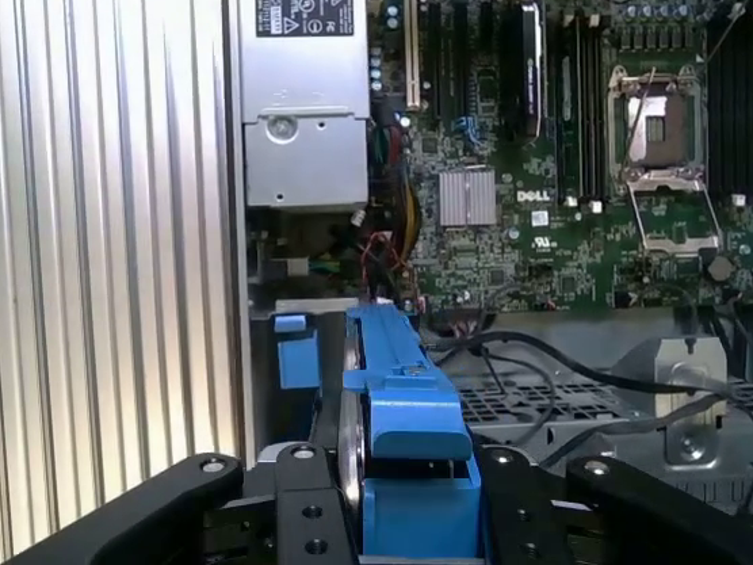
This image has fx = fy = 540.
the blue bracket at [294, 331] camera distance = 29.4 cm
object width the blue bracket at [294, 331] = 2.1 cm
